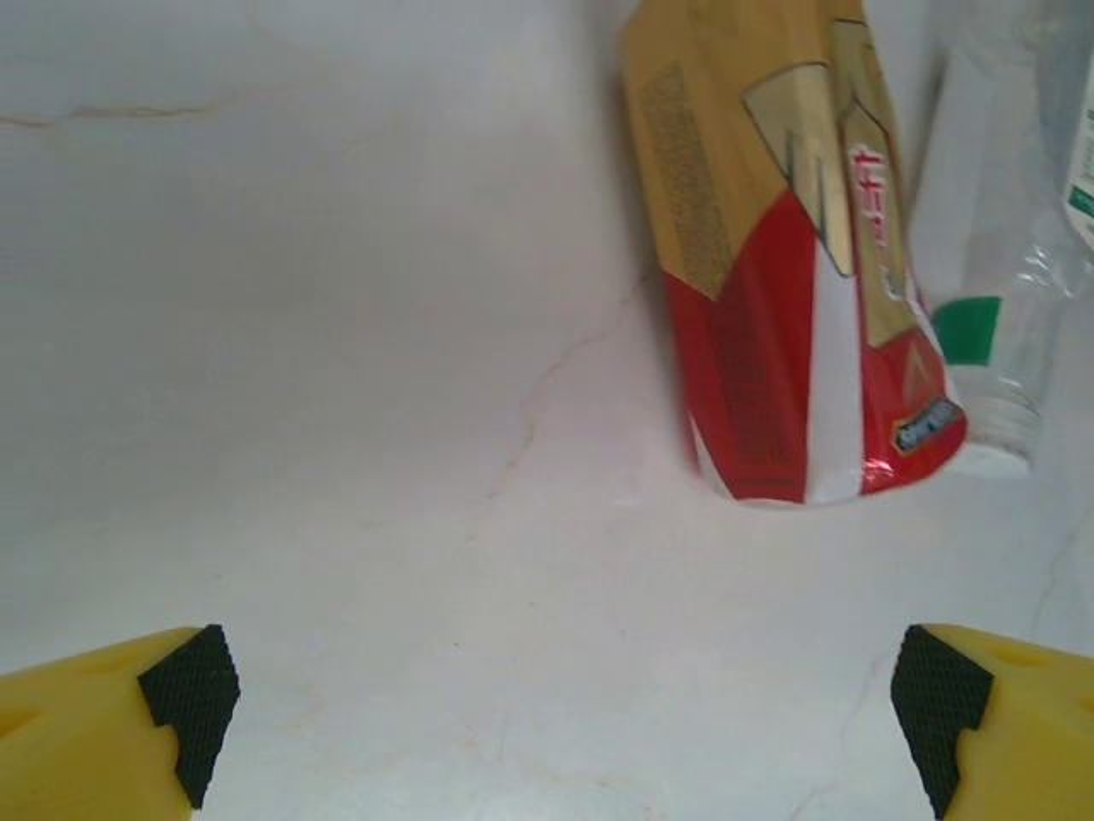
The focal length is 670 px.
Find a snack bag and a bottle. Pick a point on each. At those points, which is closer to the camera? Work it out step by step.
Snack bag: pixel (817, 389), depth ≈ 15.9 cm
Bottle: pixel (1000, 252), depth ≈ 23.7 cm
Compare the depths: 15.9 < 23.7
Closer: snack bag
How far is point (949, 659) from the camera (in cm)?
8.1
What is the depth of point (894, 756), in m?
0.243
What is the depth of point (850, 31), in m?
0.163
